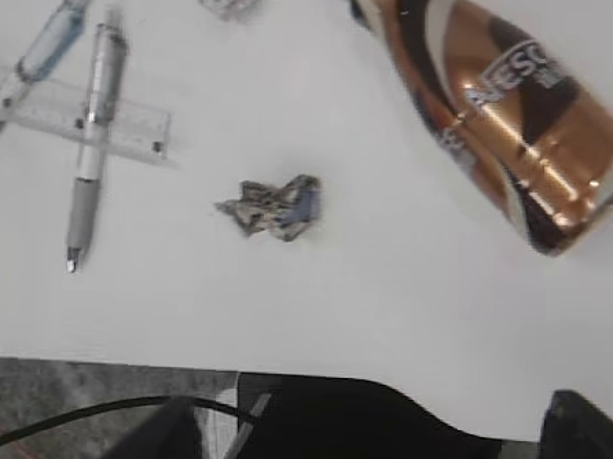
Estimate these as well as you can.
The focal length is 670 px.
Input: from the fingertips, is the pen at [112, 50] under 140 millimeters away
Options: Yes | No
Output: No
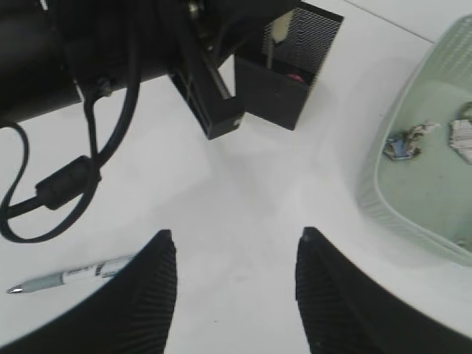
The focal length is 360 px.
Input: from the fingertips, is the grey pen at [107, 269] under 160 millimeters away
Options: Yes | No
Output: No
